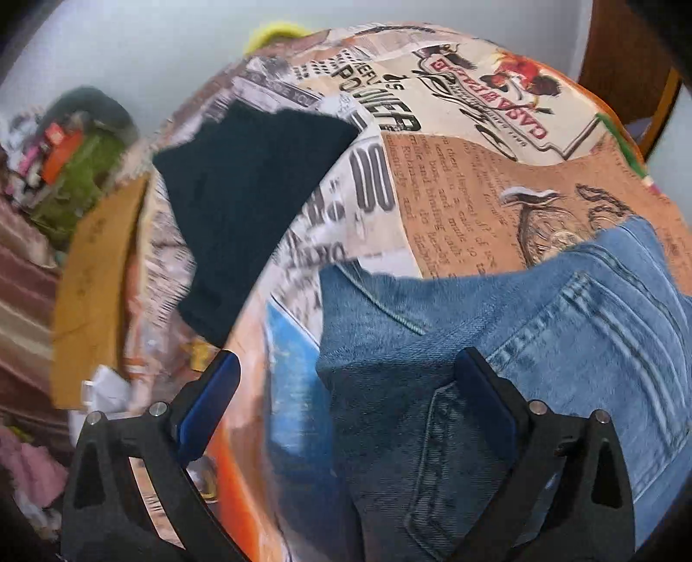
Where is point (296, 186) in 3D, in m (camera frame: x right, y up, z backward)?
(-0.044, 0.079, -0.216)

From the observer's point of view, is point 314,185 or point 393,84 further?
point 393,84

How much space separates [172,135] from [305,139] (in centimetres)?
41.0

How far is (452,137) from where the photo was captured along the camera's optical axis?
21.4 cm

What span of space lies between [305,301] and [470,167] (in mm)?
184

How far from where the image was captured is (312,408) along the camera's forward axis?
12.5 cm

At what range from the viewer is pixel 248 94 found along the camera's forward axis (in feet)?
1.30

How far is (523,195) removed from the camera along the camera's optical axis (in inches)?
8.12

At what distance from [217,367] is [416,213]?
0.17 metres

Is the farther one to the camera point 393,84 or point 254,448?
point 393,84

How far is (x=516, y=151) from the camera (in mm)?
261

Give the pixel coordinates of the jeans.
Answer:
(498, 346)

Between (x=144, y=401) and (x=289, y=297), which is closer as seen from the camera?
(x=289, y=297)

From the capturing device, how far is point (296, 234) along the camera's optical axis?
19.9cm

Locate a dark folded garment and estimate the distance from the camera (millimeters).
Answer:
(255, 203), 253 millimeters

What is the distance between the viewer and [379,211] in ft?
0.63

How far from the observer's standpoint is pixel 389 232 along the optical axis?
0.621 ft

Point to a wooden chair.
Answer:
[623, 65]

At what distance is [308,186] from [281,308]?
0.10 metres

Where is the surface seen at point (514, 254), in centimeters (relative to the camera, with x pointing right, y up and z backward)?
(12.6, 1.9, -17.2)
